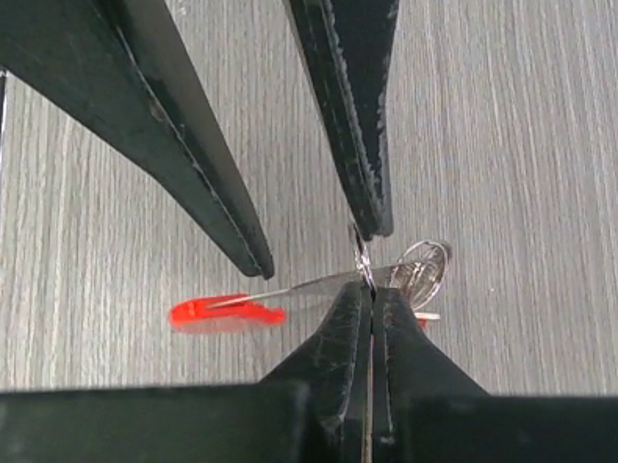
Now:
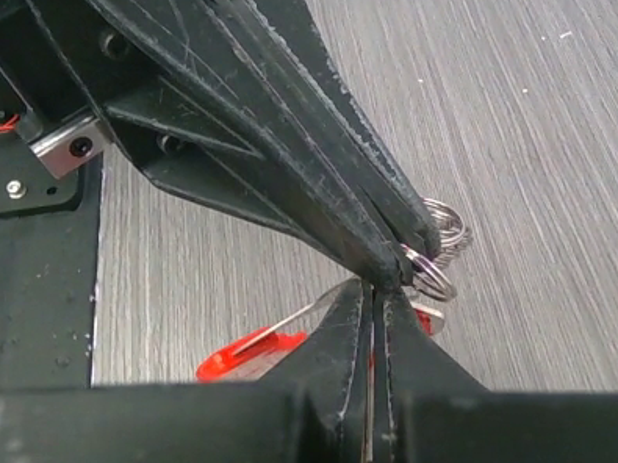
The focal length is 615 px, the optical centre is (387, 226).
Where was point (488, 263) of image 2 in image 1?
[439, 133]
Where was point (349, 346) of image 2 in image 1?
on the gripper
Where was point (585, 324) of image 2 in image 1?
[514, 213]
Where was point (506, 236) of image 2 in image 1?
[462, 109]
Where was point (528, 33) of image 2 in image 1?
out of view
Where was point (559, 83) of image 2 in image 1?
out of view
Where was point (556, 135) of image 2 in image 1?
[537, 11]
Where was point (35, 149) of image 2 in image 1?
moved
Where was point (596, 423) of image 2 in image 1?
on the gripper
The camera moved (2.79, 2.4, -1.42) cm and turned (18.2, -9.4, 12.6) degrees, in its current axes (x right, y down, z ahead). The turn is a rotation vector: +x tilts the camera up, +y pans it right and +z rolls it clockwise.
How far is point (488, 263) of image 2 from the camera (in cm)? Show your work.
Same point in image 1: (439, 133)
Lens distortion: small
With the camera's turn undone = (439, 133) rotated by (-18.2, 9.4, -12.6) degrees = (542, 308)
Shift in x = 542 - 488 = 54 px
Pixels from centre = 542 - 387 = 155 px
Depth = (focal length * move right - pixels from centre * move ahead) / shift = (615 * 2.79 - 155 * (-1.42)) / 54 = (1715.85 - (-220.1)) / 54 = 1935.95 / 54 = 35.9 cm
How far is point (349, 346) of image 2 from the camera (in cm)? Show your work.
Same point in image 1: it moves with the camera, so can't triangulate
Depth ≈ 10.1 cm
